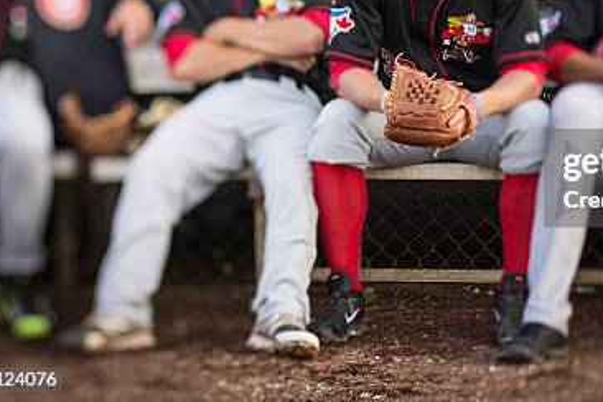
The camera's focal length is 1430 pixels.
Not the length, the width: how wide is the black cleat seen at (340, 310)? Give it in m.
About 0.11 metres, judging by the image.
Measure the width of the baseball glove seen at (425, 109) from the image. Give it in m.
My estimate is 0.22 metres.
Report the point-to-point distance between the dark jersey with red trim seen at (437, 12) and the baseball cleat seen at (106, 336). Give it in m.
I get 1.17 metres.
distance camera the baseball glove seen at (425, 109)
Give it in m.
That's 3.34 metres.
